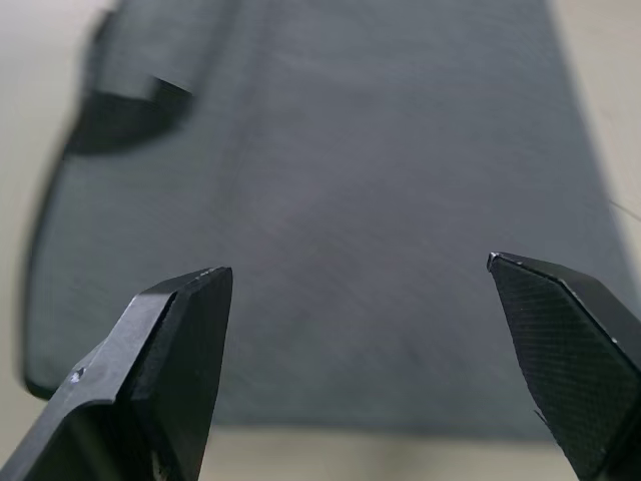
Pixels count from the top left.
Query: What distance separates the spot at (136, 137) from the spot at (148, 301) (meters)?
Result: Around 0.161 m.
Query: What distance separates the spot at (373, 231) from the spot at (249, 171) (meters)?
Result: Around 0.068 m.
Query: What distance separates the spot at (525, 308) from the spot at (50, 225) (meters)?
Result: Around 0.199 m.
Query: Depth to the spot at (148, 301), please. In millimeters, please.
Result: The depth is 70 mm.
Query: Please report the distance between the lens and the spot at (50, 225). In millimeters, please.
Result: Roughly 185 mm from the viewpoint.
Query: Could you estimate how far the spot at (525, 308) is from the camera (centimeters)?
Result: Approximately 8.5 cm.
